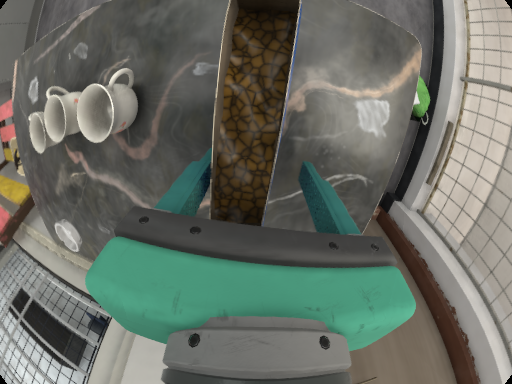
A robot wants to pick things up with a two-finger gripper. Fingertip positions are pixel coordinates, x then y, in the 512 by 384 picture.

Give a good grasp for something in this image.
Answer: [[109, 74], [114, 143]]

